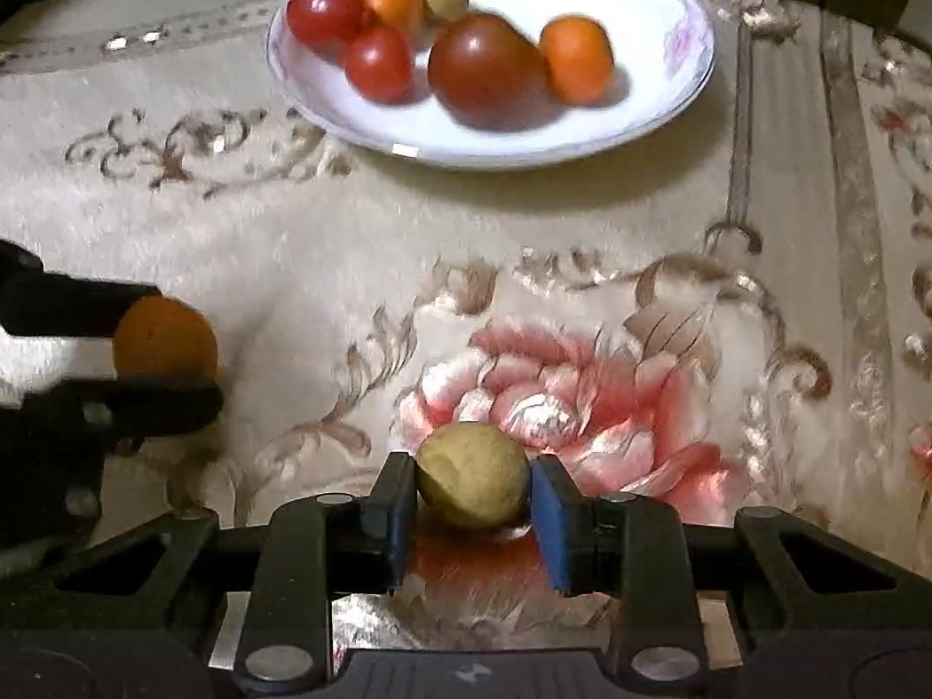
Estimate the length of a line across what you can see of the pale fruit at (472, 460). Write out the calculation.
Physical size ≈ 2.3 cm
Edge pixels: (472, 422), (472, 530)
Size in the image = 530 − 422 = 108 px
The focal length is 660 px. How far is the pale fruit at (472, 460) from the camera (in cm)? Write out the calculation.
Depth = focal length × physical size / size in the image = 660 × 2.3 / 108 = 14.1 cm
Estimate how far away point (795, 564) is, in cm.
7.6
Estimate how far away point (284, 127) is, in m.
0.253
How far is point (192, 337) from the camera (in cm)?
16.6
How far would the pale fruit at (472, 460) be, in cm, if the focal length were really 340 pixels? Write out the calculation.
Depth = focal length × physical size / size in the image = 340 × 2.3 / 108 = 7.2 cm
